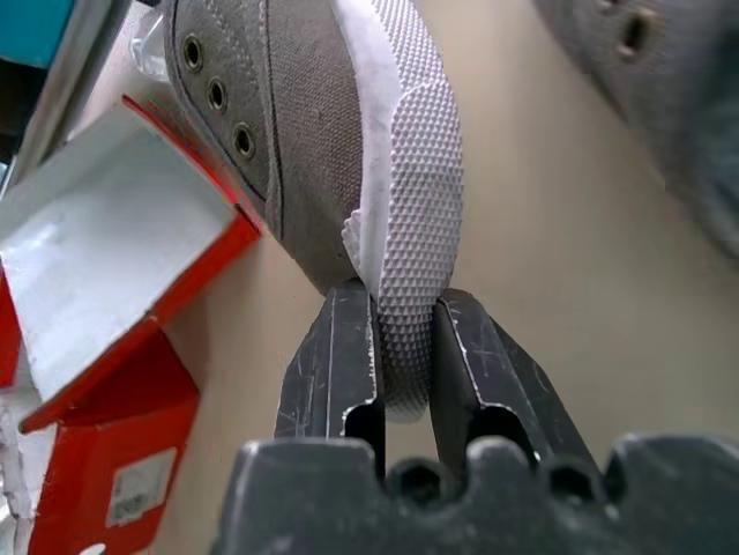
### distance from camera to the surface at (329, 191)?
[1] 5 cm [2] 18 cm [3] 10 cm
[3]

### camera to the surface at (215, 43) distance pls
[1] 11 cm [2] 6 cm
[1]

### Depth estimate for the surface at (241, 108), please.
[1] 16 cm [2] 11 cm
[2]

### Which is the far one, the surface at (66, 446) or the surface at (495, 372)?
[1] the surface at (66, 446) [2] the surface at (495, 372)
[1]

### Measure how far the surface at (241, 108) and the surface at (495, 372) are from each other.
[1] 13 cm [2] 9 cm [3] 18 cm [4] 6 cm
[2]

